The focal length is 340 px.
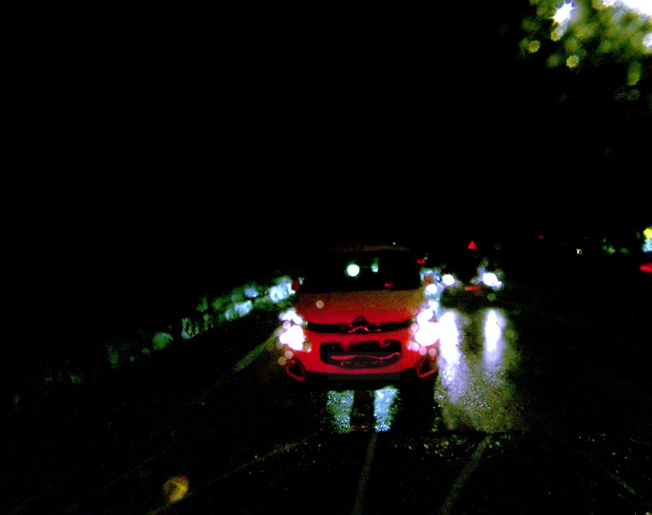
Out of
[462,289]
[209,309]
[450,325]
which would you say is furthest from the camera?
[462,289]

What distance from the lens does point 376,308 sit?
3884mm

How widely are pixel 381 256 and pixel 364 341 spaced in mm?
1939

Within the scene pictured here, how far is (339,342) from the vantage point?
350 centimetres

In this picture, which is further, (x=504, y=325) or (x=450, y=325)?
(x=450, y=325)

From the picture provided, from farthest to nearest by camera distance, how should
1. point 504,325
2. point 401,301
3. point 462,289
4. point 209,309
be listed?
point 462,289 > point 504,325 > point 209,309 > point 401,301

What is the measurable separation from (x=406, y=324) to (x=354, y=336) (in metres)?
0.58

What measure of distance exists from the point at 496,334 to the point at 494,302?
170 inches

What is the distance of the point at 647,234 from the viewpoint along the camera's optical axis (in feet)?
197

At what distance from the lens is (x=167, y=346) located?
5.43 m

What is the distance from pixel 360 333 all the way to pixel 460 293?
818 centimetres

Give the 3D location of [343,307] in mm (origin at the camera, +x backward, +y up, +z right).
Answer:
(-4041, -585, 218)

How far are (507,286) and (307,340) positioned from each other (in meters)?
15.5

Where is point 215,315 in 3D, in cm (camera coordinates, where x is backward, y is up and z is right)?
(-698, -113, -210)

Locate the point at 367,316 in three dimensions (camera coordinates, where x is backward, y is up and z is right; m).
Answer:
(-3.76, -0.66, 0.47)

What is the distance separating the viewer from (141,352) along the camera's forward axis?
4838 millimetres

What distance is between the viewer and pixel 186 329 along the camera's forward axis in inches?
234

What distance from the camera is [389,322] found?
357 centimetres

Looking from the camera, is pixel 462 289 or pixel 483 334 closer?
pixel 483 334

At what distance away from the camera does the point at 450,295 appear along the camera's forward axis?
10.7m

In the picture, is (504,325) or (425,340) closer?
(425,340)

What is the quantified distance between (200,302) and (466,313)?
7934 mm

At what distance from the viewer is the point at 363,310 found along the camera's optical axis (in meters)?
3.88
